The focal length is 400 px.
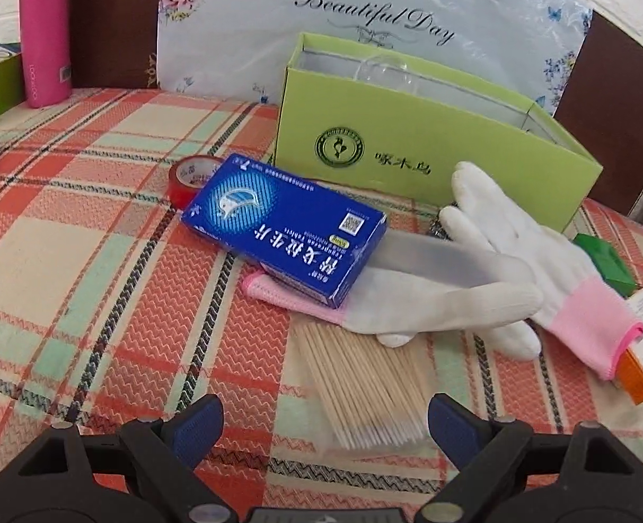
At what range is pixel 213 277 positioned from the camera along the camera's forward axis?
21.8 centimetres

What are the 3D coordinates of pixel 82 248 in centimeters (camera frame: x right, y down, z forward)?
(-14.7, -1.1, 21.1)

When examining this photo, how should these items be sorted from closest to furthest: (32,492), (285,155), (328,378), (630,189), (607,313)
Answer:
1. (32,492)
2. (328,378)
3. (607,313)
4. (285,155)
5. (630,189)

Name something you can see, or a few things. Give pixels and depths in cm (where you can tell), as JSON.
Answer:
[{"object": "blue box", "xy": [285, 231], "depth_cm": 20.9}, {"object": "red tape roll", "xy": [187, 175], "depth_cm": 25.7}, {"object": "pink bottle", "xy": [45, 24], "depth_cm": 30.7}, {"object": "clear cup", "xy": [384, 69]}, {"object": "lime-green open box", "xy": [431, 125], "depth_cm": 26.9}]

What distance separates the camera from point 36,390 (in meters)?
0.14

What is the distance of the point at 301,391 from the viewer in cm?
17.6

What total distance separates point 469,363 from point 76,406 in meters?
0.20

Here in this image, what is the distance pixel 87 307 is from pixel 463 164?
0.26 meters

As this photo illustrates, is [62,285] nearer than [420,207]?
Yes

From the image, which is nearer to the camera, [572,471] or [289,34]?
[572,471]

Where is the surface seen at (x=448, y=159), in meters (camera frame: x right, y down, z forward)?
(0.098, -0.080, 0.288)

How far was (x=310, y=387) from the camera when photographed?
179 mm

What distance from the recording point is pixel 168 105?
37.8 centimetres

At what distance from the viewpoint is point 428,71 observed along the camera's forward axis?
0.38m

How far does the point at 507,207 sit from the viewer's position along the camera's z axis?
9.65 inches

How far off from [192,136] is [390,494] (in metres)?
0.32

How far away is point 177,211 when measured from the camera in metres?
0.25

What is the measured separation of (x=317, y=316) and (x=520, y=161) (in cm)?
21.1
